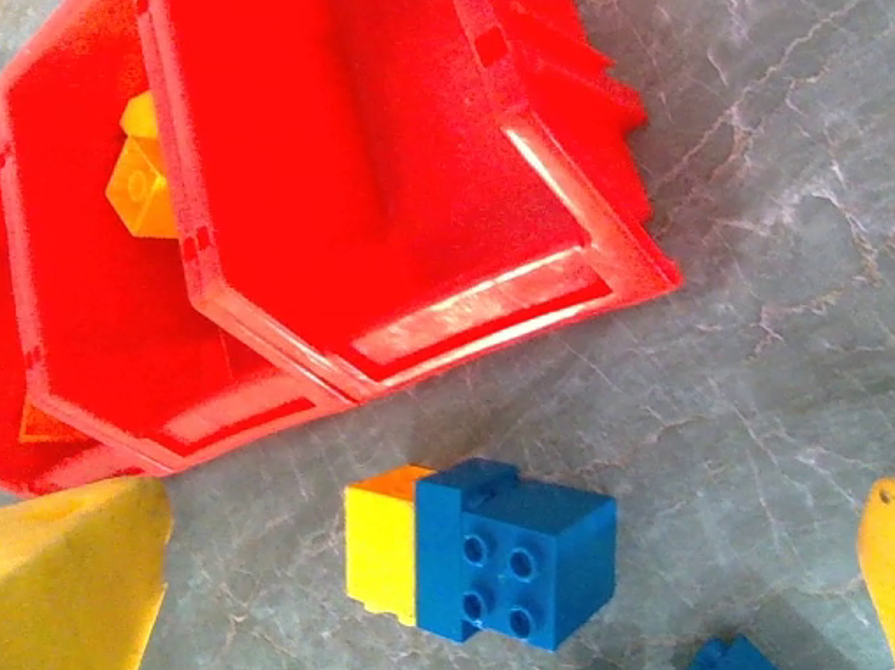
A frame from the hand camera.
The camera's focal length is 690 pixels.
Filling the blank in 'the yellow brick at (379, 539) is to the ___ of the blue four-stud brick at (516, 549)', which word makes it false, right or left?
Right
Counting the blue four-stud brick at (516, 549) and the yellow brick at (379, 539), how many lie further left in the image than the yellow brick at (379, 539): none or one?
None
